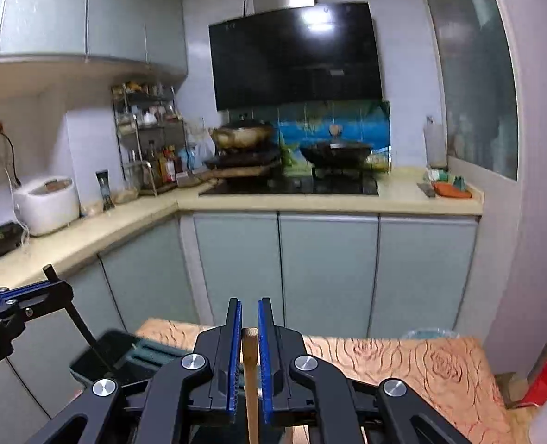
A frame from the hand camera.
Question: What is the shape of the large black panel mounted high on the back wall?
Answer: The large black panel is rectangular.

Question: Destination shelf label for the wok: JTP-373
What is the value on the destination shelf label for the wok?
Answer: JTP-373

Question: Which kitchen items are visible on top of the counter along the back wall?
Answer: Pans, a cooktop and a chopping board

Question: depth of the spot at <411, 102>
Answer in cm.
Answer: 123.4 cm

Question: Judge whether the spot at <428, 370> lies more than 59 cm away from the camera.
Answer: no

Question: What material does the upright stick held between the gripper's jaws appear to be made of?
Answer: Wood

